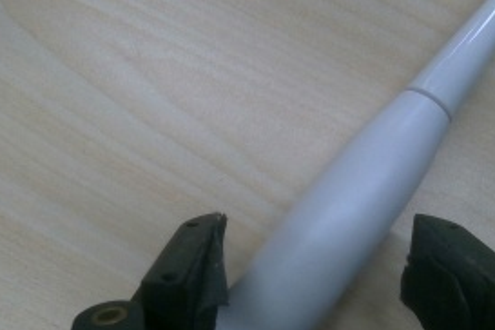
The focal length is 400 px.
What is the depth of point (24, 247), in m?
0.125
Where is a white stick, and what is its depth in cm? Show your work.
Location: (314, 254)
Opposite edges: (310, 190), (378, 241)
Size in pixels = sqrt((378 - 310)^2 + (241 - 190)^2) = 85 px
Real size ≈ 2.5 cm
Distance from the camera = focal length * real size / size in pixels = 400 * 2.5 / 85 = 11.8 cm
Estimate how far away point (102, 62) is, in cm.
12.6
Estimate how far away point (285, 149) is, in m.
0.125
